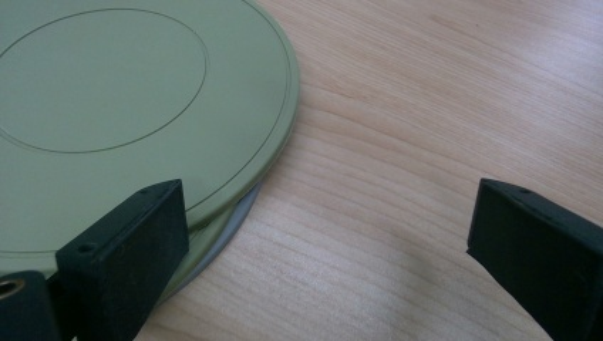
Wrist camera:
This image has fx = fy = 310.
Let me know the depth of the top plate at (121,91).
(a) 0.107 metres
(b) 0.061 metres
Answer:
(a) 0.107 metres
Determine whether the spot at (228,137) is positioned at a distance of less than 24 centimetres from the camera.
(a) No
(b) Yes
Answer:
(b) Yes
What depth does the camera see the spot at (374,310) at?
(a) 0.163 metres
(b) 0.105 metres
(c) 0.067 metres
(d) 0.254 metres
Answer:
(b) 0.105 metres
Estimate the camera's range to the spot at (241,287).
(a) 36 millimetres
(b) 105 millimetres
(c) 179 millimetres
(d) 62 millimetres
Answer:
(b) 105 millimetres
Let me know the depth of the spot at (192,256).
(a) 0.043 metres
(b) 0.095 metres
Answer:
(b) 0.095 metres
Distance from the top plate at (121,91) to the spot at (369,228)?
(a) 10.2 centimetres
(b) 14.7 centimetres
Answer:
(a) 10.2 centimetres
